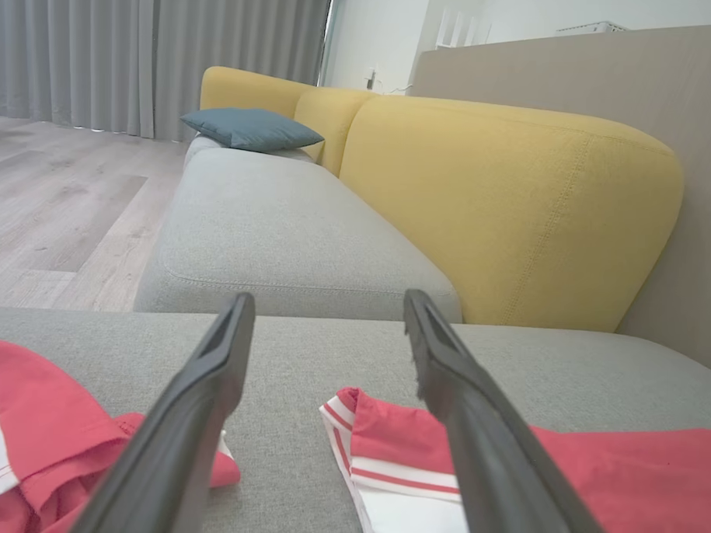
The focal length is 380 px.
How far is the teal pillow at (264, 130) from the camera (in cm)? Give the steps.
Actual size ≈ 55.6 cm
Opposite edges: (191, 128), (316, 132)
Apparent size = sqrt((316 - 191)^2 + (132 - 128)^2) = 125 px
Distance = focal length * actual size / apparent size = 380 * 55.6 / 125 = 169.0 cm
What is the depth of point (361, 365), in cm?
37.0
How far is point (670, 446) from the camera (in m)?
0.326
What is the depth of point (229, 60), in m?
3.249
